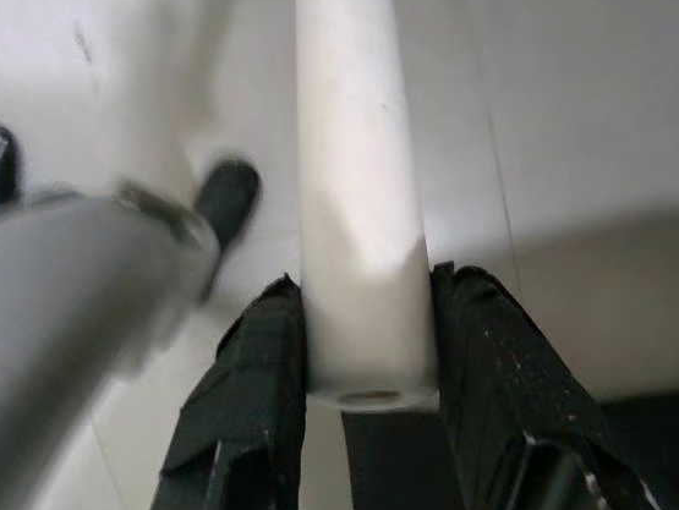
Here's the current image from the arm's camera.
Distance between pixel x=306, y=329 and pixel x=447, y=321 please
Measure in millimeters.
approx 26mm
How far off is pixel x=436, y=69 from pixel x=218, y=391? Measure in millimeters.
About 614mm.
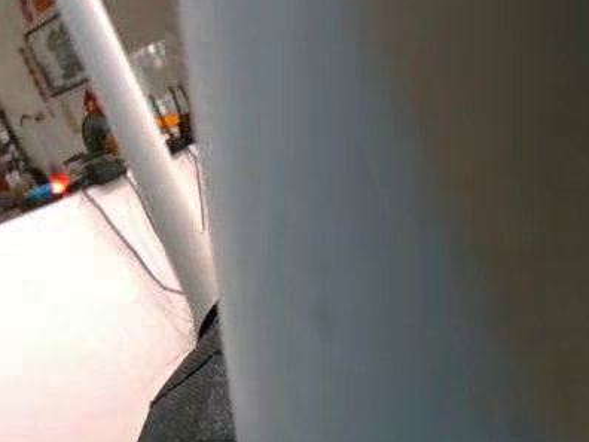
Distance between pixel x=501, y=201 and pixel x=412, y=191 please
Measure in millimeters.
approx 7mm
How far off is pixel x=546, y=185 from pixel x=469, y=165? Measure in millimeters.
About 6mm.
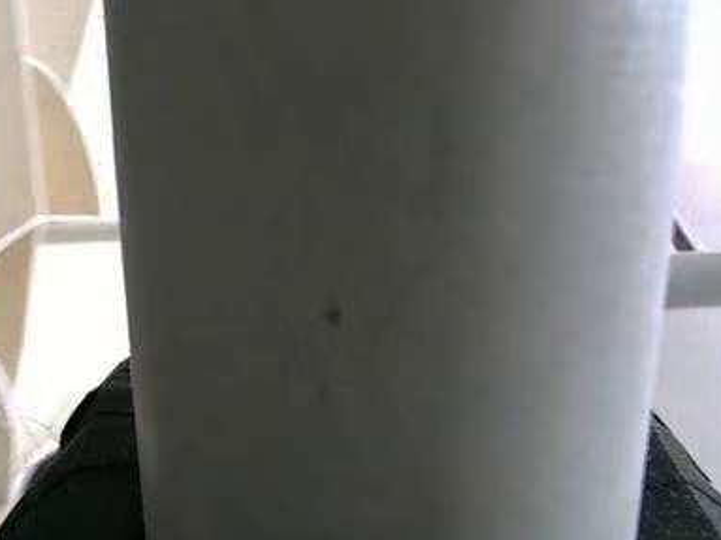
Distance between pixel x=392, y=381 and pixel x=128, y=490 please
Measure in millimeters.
approx 27mm
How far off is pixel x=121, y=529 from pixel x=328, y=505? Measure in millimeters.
About 19mm.
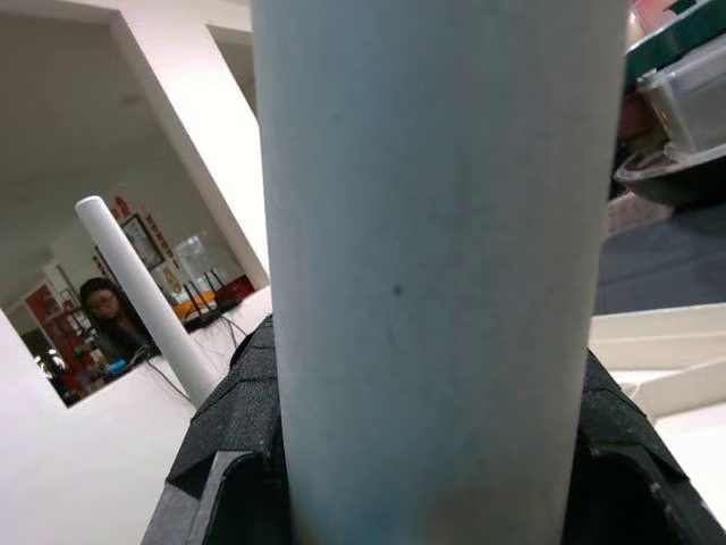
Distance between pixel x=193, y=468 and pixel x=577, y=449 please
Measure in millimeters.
approx 52mm
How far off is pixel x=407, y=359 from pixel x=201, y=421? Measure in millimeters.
About 34mm.
